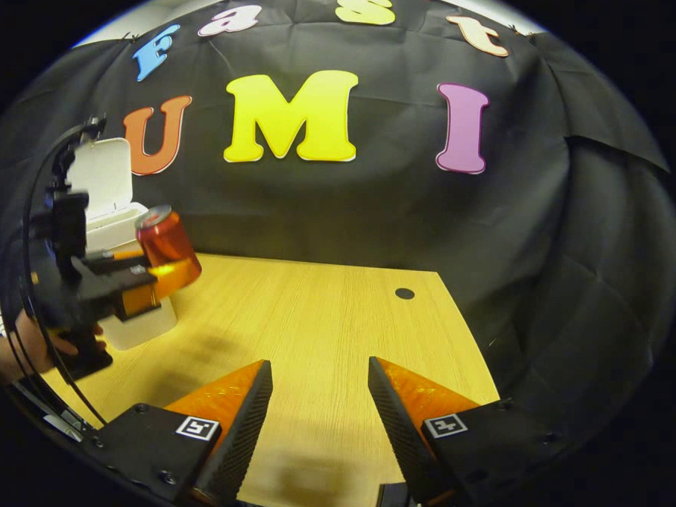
Between the surface at x=278, y=261 and the surface at x=416, y=167, the object deeper in the scene is the surface at x=278, y=261.
The surface at x=220, y=253 and the surface at x=278, y=261 are 0.198m apart.
From where the picture was taken, the surface at x=146, y=116 is about 0.476m away.
The surface at x=220, y=253 is at a depth of 0.724m.
The distance from the surface at x=127, y=203 to the surface at x=146, y=116 is 0.425m.
The depth at the surface at x=321, y=351 is 0.422m.
In this photo, of the surface at x=224, y=238 and the surface at x=127, y=203, the more distant one is the surface at x=224, y=238.
